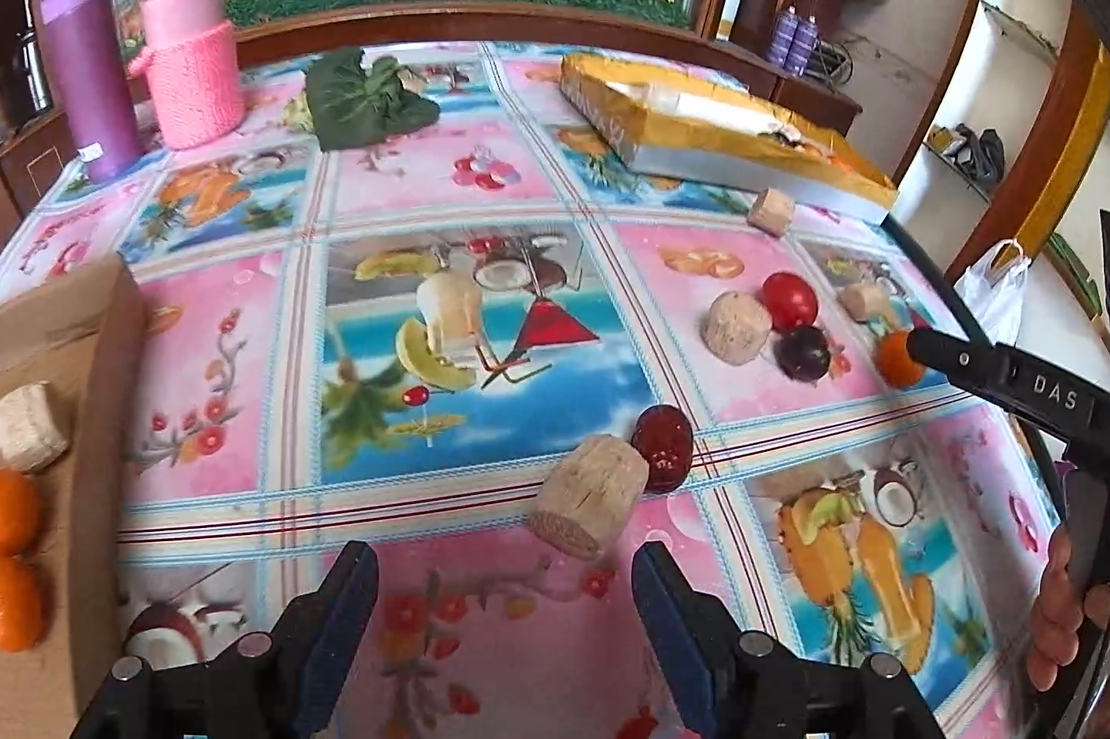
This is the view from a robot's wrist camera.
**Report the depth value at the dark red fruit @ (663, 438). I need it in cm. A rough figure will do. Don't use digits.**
Fourteen centimetres

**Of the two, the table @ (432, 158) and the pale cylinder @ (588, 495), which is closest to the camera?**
The pale cylinder

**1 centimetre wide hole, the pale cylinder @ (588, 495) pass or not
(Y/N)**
N

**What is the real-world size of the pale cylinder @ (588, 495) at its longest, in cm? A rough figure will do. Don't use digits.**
Four centimetres

